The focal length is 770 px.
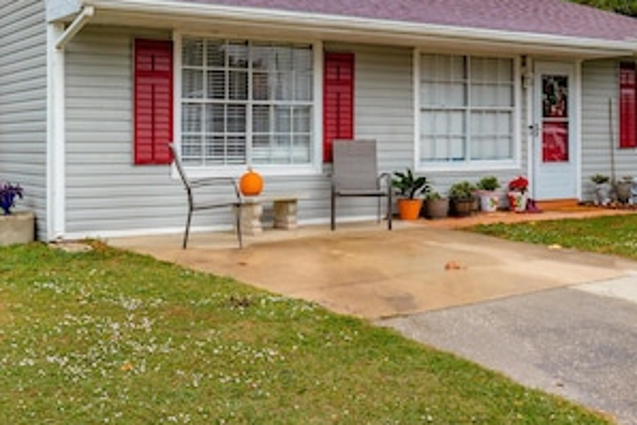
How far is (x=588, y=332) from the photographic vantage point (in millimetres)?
4631

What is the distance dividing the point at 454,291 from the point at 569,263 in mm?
1636

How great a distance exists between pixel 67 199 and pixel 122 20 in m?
1.89

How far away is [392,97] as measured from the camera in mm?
9814

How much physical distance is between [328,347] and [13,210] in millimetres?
5217

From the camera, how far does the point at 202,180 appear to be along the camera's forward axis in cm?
848

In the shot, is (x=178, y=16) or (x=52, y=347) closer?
(x=52, y=347)

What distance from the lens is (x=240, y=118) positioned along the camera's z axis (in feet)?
28.8

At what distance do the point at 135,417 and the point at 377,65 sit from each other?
711 cm

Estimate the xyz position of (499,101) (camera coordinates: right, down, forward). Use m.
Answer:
(2.56, -1.59, 10.80)

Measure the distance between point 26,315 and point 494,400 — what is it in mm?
2980

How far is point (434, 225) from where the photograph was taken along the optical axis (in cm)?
929

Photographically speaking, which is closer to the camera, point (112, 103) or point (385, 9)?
point (112, 103)

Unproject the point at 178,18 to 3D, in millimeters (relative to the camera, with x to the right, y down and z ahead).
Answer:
(-1401, -1953, 7557)

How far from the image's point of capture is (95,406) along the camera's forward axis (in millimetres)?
3356

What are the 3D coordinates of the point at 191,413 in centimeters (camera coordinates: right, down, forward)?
(-53, 82, 330)

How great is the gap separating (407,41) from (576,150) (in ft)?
12.4

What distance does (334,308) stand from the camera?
516 centimetres

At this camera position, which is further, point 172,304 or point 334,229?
point 334,229

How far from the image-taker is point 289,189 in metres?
9.12

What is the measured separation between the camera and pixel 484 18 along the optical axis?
10595 mm

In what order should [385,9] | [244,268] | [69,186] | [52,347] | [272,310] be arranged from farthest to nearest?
[385,9], [69,186], [244,268], [272,310], [52,347]

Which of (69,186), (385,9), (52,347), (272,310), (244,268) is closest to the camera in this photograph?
(52,347)
